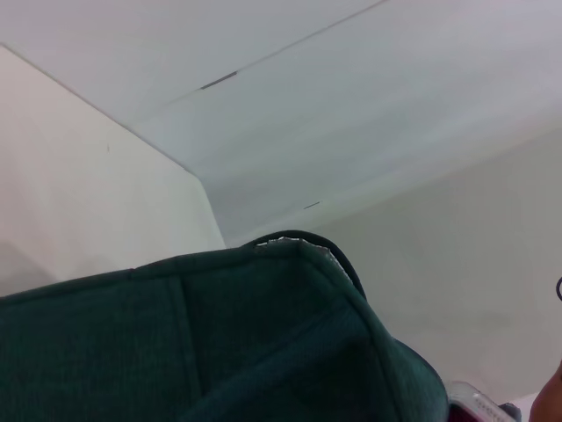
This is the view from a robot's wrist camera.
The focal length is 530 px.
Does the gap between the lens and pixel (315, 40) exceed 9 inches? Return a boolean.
true
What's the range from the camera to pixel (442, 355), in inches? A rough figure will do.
approximately 57 inches
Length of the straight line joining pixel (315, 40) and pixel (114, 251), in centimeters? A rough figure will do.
approximately 29 centimeters
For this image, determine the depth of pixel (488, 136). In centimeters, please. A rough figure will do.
approximately 119 centimeters
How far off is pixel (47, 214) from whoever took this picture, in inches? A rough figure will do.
approximately 16 inches
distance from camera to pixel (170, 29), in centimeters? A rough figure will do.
approximately 46 centimeters
